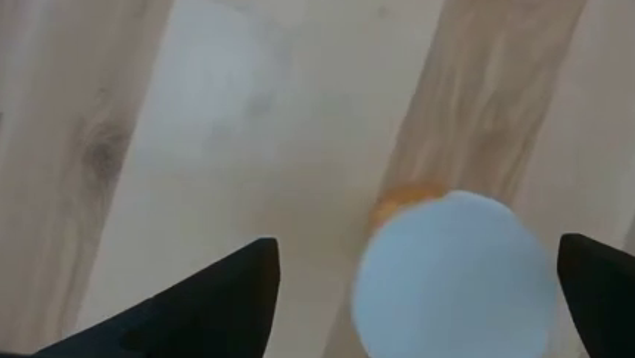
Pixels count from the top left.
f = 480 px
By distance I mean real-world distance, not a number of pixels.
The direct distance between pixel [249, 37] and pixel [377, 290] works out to 4.0 inches.
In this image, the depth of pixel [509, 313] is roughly 3.9 inches.
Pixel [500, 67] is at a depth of 6.2 inches.
